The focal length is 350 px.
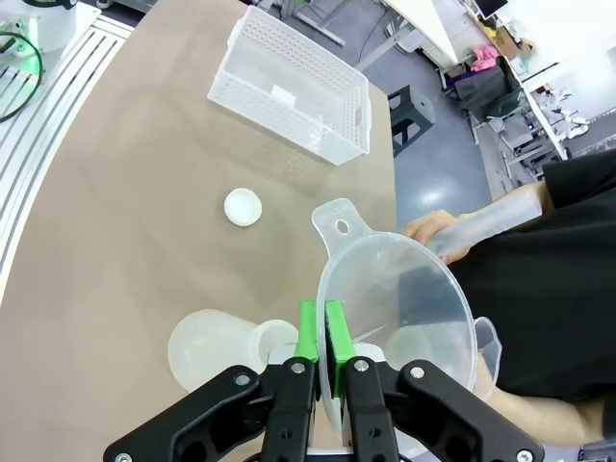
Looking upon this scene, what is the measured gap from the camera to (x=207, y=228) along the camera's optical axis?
1.448ft

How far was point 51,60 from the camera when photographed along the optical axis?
467 mm

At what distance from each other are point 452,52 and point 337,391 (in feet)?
6.29

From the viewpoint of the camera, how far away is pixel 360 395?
0.291ft

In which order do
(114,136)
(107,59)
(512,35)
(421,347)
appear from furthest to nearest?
(512,35) → (107,59) → (114,136) → (421,347)

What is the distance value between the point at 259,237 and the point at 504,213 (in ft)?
1.11

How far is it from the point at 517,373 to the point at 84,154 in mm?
675

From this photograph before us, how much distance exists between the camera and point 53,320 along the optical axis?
28.8cm

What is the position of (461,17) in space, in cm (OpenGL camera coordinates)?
(169.4, 242.5, -313.8)

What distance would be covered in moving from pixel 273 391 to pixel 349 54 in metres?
2.95

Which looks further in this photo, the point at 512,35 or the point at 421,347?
the point at 512,35

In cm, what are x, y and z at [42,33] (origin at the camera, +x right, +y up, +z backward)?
(-48.0, 35.9, -41.3)

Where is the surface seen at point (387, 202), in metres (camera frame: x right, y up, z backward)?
(0.156, 0.063, -0.697)

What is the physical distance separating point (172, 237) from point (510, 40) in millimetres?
4325

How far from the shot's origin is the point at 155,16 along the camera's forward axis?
0.49 meters

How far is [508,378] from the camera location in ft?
1.46

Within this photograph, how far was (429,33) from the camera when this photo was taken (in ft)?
4.70

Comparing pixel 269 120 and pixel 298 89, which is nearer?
pixel 269 120

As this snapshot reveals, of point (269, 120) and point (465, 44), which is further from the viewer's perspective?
point (465, 44)

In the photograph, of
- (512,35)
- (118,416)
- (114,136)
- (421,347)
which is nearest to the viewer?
(421,347)

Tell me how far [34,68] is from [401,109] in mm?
2007

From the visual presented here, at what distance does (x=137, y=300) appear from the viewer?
0.36 metres

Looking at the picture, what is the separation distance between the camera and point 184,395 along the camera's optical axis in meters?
0.35
